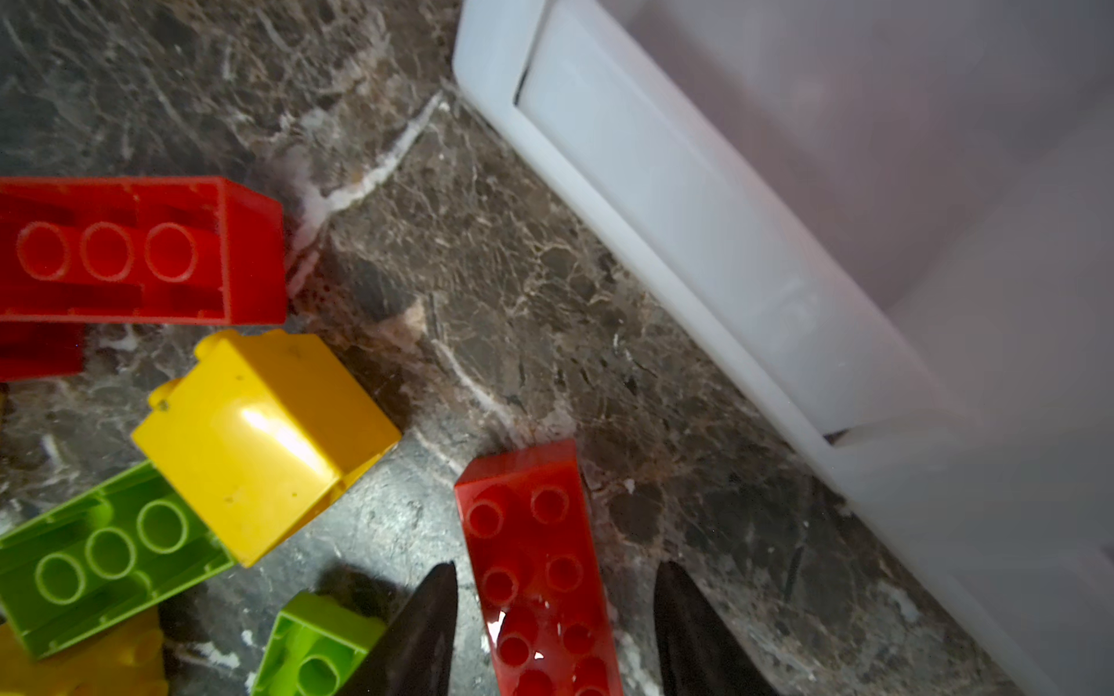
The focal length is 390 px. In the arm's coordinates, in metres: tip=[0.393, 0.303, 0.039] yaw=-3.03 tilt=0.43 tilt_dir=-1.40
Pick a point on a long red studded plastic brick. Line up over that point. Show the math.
Long red studded plastic brick: at (536, 579)
Where the gripper would land: (554, 578)
Gap right in the picture ~ -0.004 m
Gap up in the picture ~ -0.002 m
Picture right, in the arm's axes = (cos(yaw), sin(yaw)) = (cos(-3.03), sin(-3.03)) = (-0.994, -0.111)
Picture up, in the arm's axes = (-sin(yaw), cos(yaw)) = (0.111, -0.994)
Move = gap right * picture right + gap up * picture up = -0.004 * (-0.994, -0.111) + (-0.002) * (0.111, -0.994) = (0.004, 0.002) m
Goal = tip + move = (0.393, 0.303) + (0.004, 0.002) = (0.397, 0.305) m
Length of the move = sqrt(0.004**2 + 0.002**2) = 0.004 m
Lined up to begin with (within 0.02 m)? 0.004 < 0.02, so yes
